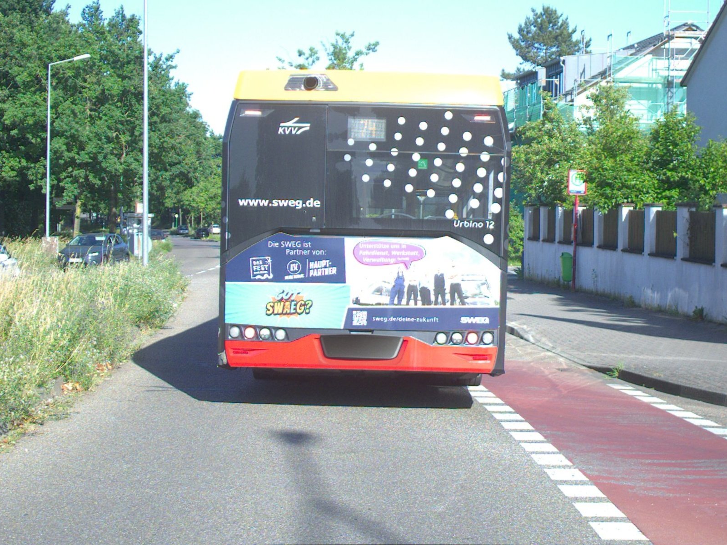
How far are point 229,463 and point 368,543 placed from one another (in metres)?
2.79

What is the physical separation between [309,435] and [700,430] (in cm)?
348

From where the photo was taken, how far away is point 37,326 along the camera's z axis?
14170mm

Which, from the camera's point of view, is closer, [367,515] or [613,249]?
[367,515]

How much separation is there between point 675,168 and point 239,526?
91.2ft

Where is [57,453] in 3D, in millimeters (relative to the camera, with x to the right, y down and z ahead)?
(-2193, 1286, 11195)

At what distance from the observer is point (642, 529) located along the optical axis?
28.2ft

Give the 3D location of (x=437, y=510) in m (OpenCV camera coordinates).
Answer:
(0.44, 1.39, 9.17)

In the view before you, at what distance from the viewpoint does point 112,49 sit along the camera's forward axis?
70.6 meters

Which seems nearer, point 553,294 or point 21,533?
point 21,533

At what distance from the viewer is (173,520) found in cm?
875

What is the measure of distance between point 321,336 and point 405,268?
93 centimetres

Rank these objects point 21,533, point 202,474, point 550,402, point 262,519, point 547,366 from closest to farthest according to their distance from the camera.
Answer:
point 21,533 → point 262,519 → point 202,474 → point 550,402 → point 547,366

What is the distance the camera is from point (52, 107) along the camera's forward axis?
67.7 m

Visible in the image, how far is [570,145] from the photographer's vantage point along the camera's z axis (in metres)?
42.7

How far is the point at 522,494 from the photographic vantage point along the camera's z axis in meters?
9.75

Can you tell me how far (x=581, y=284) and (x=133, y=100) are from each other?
34.4 meters

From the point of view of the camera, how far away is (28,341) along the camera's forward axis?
46.8 ft

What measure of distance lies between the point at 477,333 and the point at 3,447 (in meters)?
4.20

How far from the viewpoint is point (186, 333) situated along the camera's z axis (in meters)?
23.5

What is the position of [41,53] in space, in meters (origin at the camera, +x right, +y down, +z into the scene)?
(-15.59, -10.55, 75.57)

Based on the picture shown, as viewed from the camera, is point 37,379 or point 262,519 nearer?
point 262,519

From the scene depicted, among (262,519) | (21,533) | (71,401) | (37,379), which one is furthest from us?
(71,401)
